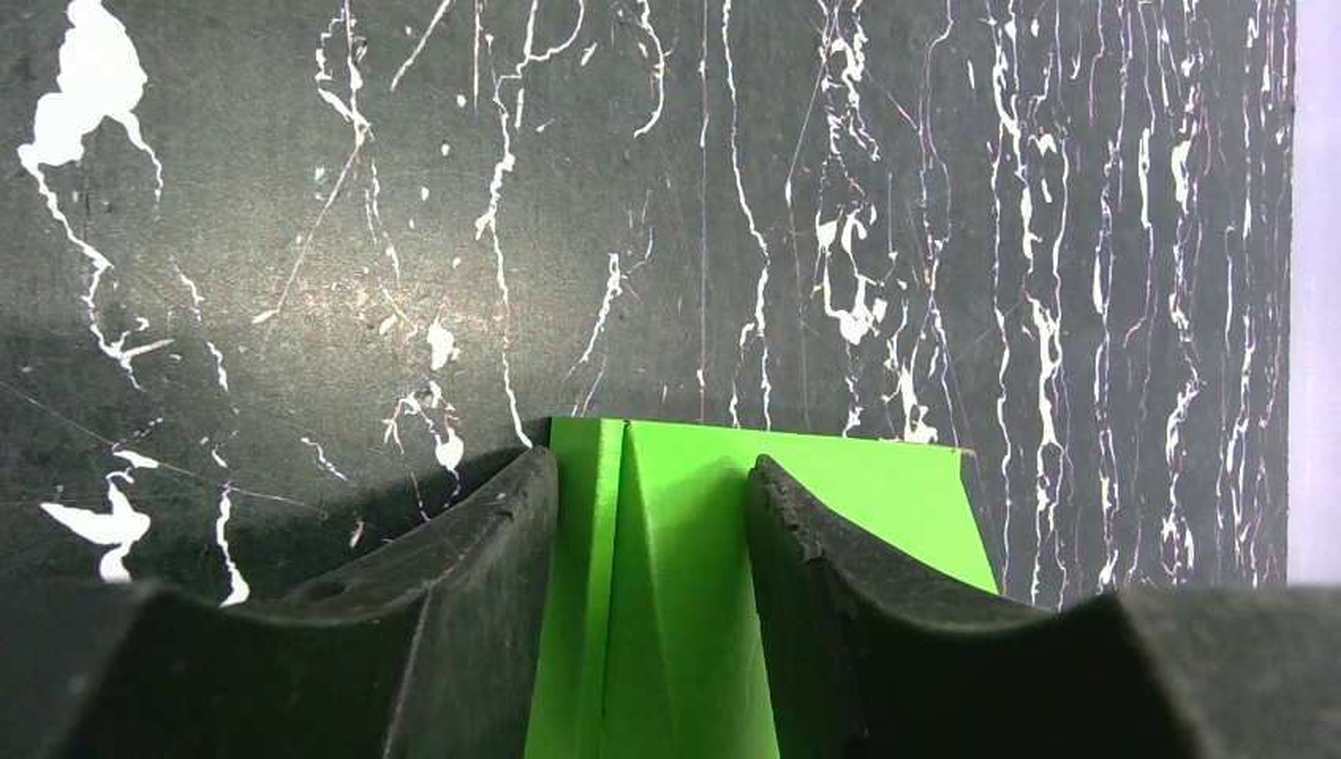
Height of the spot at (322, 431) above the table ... 0.000 m
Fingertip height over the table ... 0.018 m
